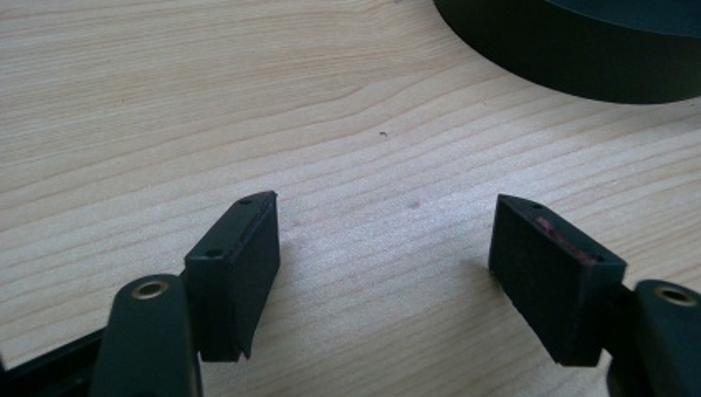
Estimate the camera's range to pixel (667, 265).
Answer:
Around 11.6 cm.
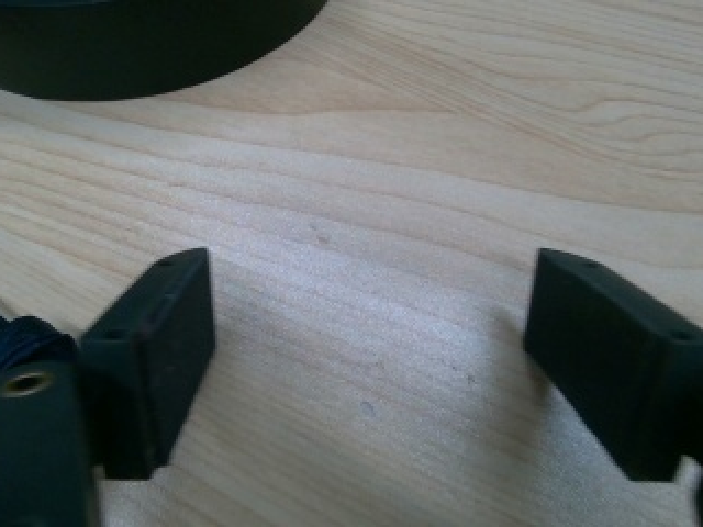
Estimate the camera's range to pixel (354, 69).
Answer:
Around 14.5 cm.
